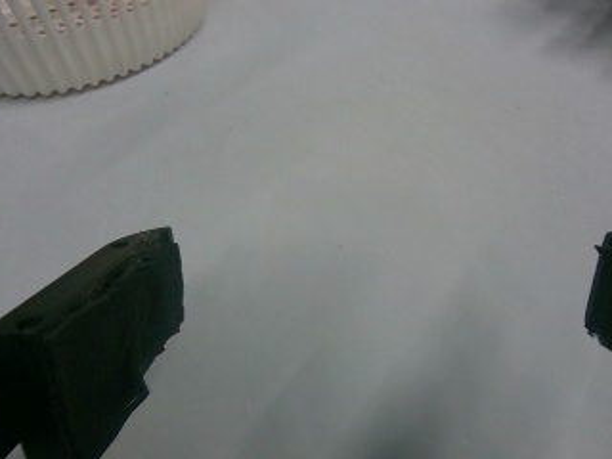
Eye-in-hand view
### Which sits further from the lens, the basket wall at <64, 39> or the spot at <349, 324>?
basket wall at <64, 39>

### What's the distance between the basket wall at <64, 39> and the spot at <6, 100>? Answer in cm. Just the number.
4.7

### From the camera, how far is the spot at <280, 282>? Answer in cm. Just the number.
15.7

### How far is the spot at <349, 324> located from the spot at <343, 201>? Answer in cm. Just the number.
5.7

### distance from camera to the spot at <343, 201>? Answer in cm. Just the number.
18.1

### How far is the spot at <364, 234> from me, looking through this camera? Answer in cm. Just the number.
17.1

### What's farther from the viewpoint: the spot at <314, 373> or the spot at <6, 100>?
spot at <6, 100>

